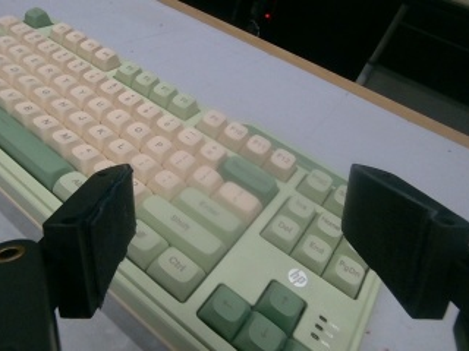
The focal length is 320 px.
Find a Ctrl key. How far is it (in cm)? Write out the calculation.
Position in the image: (173, 271)
Edges: (158, 258), (194, 288)
Size in pixels = sqrt((194 - 158)^2 + (288 - 258)^2) = 47 px
Physical size ≈ 2.2 cm
Distance = focal length * physical size / size in pixels = 320 * 2.2 / 47 = 15.0 cm
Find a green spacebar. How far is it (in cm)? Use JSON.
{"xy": [38, 158], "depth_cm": 17.8}
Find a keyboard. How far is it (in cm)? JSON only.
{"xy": [245, 277], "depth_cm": 15.7}
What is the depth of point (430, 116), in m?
1.447
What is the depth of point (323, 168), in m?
0.225
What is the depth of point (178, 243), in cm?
15.9
